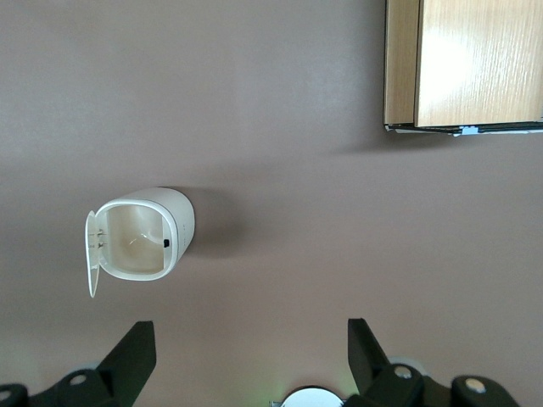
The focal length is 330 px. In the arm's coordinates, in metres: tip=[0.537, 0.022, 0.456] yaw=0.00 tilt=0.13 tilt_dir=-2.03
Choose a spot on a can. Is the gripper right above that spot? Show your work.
Can: pixel (169, 223)
Going straight down, the gripper lands at: (285, 172)
Error right in the picture ~ -0.169 m
Error up in the picture ~ -0.053 m
Picture right, in the arm's axes = (cos(yaw), sin(yaw)) = (cos(0.00), sin(0.00)) = (1.000, 0.000)
Picture up, in the arm's axes = (-sin(yaw), cos(yaw)) = (0.000, 1.000)
Move = error right * picture right + error up * picture up = -0.169 * (1.000, 0.000) + (-0.053) * (0.000, 1.000) = (-0.169, -0.053) m
New position = tip + move = (0.537, 0.022) + (-0.169, -0.053) = (0.368, -0.031) m
Distance to move = sqrt((-0.169)**2 + (-0.053)**2) = 0.177 m
Lined up (within 0.02 m)? 0.177 >= 0.02, so no
